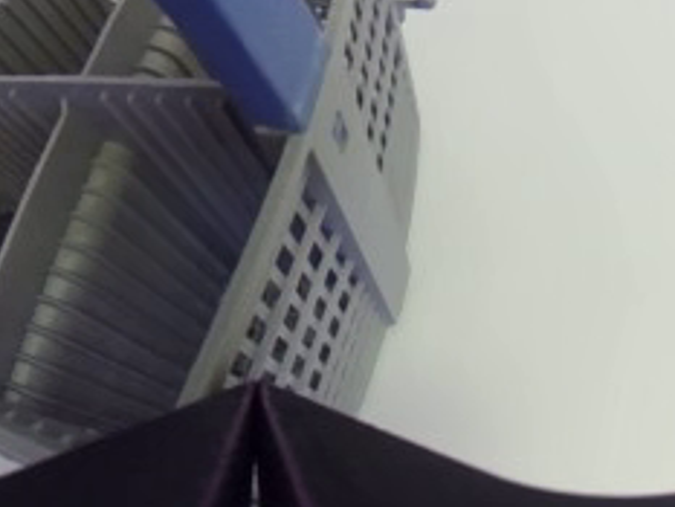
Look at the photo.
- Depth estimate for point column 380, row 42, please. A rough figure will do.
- around 14 centimeters
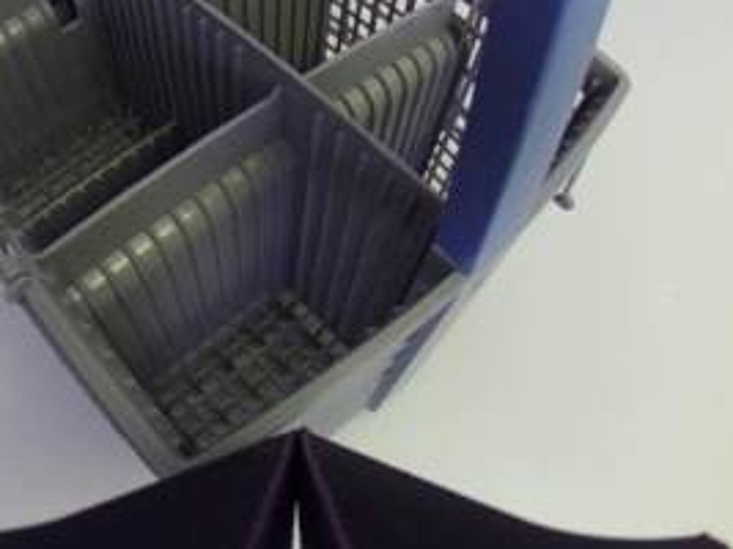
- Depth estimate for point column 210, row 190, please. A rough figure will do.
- around 15 centimeters
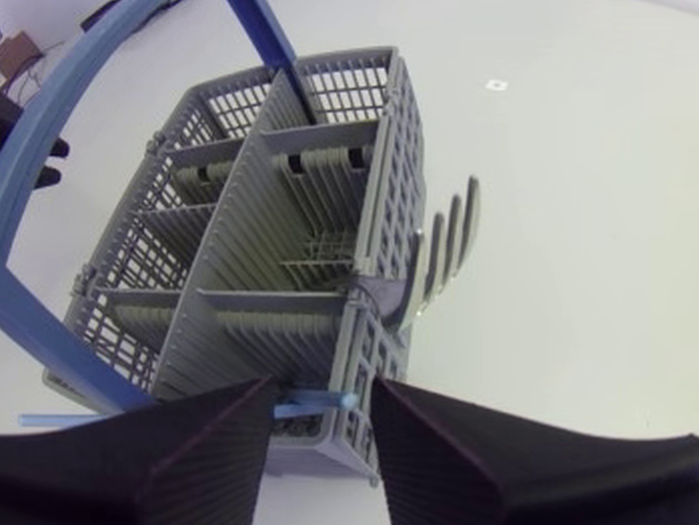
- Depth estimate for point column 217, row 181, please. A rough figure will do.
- around 27 centimeters
